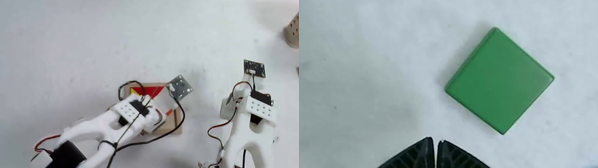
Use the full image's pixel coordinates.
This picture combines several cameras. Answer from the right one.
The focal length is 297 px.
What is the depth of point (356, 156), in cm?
15.7
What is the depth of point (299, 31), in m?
0.140
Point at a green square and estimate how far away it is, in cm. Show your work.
Location: (499, 81)
Edge pixels: (472, 112), (524, 51)
Size in pixels = √((524 - 472)² + (112 - 51)²) = 80 px
Physical size ≈ 3.6 cm
Distance from the camera = focal length · physical size / size in pixels = 297 · 3.6 / 80 = 13.4 cm
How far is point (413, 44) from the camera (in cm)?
14.0
